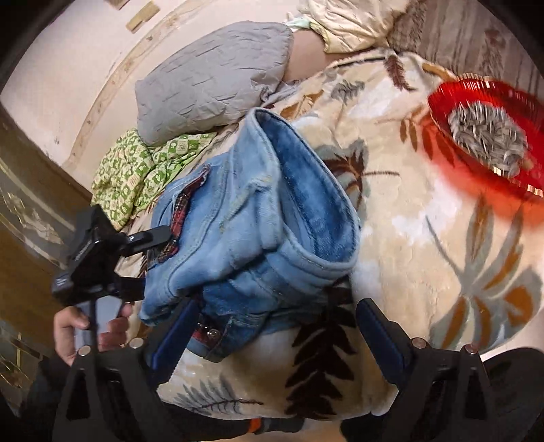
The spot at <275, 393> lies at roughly fourteen centimetres from the camera.
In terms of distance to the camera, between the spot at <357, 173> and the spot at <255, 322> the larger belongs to the spot at <357, 173>.
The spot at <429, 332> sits ten centimetres from the camera.
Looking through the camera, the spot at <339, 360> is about thirteen centimetres away.
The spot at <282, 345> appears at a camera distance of fifteen centimetres.
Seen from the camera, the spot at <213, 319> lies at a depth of fourteen centimetres.
